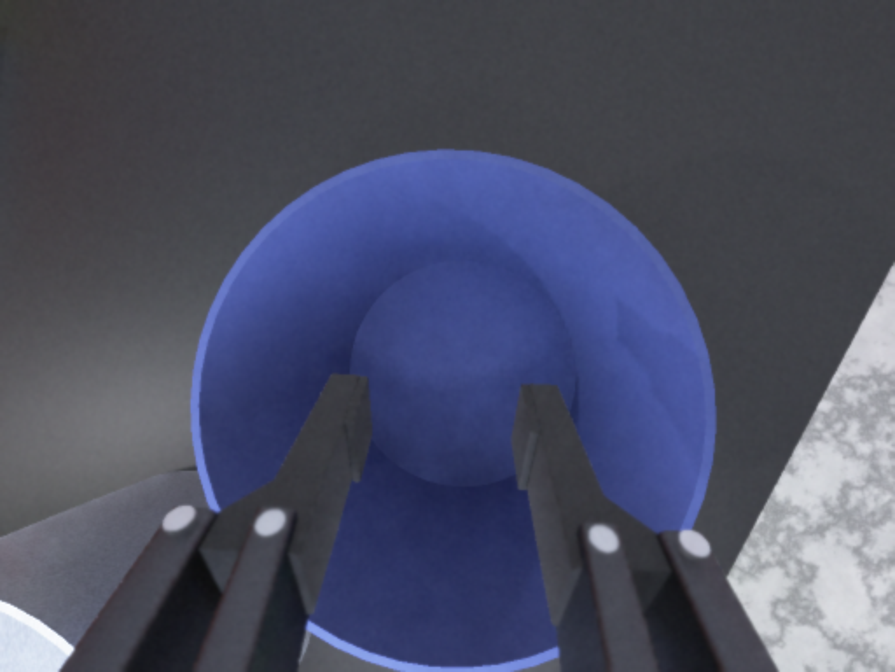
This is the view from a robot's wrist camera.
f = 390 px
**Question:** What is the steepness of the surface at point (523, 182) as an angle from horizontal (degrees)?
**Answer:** 88°

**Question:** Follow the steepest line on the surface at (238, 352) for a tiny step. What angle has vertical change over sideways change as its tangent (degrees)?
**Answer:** 88°

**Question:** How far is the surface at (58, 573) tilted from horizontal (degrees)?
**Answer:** 89°

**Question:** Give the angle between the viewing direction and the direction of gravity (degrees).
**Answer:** 5°

